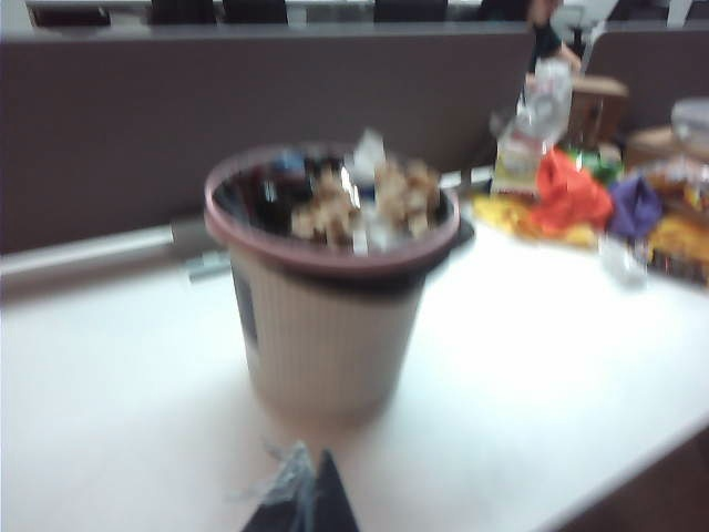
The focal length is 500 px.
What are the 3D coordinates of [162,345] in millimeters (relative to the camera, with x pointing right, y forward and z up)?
(-268, 671, -104)

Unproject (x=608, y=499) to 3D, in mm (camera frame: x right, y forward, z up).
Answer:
(265, 547, -251)

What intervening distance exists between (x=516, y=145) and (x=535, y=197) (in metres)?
0.122

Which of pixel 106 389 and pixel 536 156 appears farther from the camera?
pixel 536 156

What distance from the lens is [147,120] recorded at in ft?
2.445

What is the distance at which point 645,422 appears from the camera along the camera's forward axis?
2.071 ft

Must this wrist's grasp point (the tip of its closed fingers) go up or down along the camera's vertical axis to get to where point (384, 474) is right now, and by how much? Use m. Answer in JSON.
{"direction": "down", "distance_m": 0.184}

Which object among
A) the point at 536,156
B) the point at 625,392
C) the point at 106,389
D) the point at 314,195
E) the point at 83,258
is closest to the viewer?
the point at 314,195

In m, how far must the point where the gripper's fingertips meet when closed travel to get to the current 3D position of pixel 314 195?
0.418

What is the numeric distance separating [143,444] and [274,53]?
1.931ft

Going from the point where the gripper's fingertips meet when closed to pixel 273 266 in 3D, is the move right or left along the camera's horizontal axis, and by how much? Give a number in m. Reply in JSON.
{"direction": "left", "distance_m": 0.068}

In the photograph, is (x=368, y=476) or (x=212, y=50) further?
(x=212, y=50)

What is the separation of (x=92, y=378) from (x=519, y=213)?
79.9 centimetres

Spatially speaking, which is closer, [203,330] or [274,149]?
[203,330]

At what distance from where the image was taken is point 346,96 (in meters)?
0.901

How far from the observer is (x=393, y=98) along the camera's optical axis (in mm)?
958

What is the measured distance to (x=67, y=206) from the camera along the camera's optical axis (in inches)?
29.64

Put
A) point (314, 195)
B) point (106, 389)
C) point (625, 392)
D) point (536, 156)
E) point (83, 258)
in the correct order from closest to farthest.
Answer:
point (314, 195) → point (106, 389) → point (625, 392) → point (83, 258) → point (536, 156)

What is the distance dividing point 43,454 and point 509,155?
0.937 m

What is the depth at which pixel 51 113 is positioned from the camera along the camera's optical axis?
0.678 m

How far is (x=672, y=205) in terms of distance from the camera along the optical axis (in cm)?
99.0

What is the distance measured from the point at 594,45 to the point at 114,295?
1.123m

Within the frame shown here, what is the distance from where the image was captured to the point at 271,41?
30.70 inches

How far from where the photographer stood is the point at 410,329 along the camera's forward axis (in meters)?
0.550

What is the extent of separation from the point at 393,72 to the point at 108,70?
0.477 m

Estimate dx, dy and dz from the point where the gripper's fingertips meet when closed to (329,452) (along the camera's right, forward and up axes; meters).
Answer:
(-0.029, 0.461, -0.167)

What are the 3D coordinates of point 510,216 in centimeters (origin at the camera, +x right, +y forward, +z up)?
(29.7, 102.3, 10.3)
